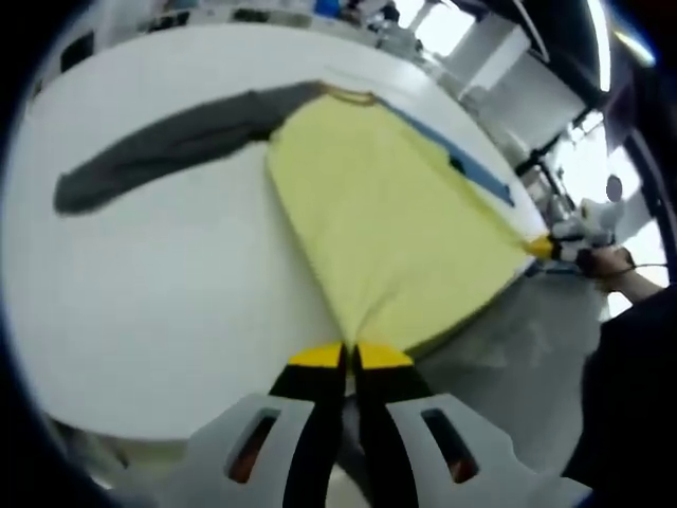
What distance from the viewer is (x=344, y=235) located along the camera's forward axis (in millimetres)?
195

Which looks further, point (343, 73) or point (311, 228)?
point (343, 73)

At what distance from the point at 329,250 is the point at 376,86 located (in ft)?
1.67

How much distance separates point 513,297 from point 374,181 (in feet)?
0.98

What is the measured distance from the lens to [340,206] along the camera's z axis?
0.21m

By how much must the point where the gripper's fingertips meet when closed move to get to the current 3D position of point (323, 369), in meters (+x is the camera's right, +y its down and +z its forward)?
(-0.008, 0.001, -0.038)

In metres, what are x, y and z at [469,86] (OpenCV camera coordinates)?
(2.223, -2.969, 2.846)

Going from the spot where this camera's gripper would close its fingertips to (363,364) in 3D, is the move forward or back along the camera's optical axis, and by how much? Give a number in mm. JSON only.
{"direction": "back", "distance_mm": 33}

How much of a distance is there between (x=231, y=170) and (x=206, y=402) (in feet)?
0.67

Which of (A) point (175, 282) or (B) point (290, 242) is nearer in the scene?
(A) point (175, 282)

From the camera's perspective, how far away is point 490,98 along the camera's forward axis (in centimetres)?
303.7

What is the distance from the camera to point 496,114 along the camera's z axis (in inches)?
125.85

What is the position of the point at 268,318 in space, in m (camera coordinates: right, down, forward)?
(-0.058, 0.051, 0.153)

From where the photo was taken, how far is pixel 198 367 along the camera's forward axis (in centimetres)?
11.5

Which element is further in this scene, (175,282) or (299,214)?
(299,214)

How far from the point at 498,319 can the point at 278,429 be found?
323 mm

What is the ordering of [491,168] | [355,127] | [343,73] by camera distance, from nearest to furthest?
[355,127] → [343,73] → [491,168]

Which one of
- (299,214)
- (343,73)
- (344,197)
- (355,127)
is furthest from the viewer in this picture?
(343,73)

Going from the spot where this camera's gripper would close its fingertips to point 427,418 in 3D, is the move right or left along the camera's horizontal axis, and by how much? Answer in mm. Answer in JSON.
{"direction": "right", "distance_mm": 30}

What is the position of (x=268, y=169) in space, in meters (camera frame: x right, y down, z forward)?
(-0.081, -0.081, 0.211)

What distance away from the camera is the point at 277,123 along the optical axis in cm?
24.5

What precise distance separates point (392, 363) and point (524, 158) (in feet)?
8.51

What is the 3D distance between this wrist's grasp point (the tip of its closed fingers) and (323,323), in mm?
46

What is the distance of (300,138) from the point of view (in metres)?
0.24

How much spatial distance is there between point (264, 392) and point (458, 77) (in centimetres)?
488.0

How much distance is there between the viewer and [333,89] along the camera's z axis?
1.144ft

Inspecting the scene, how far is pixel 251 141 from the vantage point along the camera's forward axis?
0.22 metres
